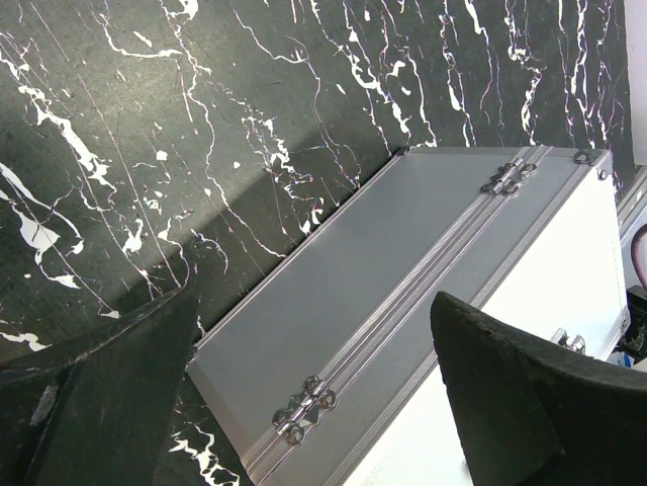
- In this picture, how far from the camera is pixel (455,302)? Measure in cm. Just the number.
= 12.6
- Please report the distance between the lens and pixel (199,205). Measure in cm. Just the number.
= 26.0
- I want the depth gap: how far behind pixel (70,126) is pixel (617,263)? Measure in cm. Just the number.
= 3.4
